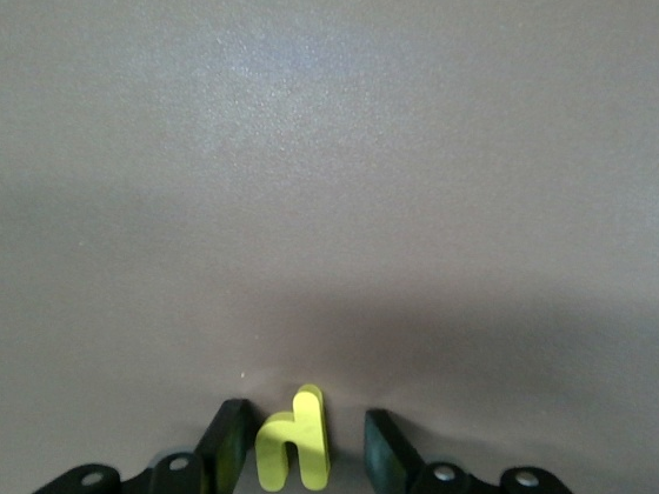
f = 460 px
the spot at (593, 57) camera distance = 0.134 meters.
the spot at (335, 140) camera distance = 0.145 meters.
the spot at (574, 221) camera distance = 0.137 meters.
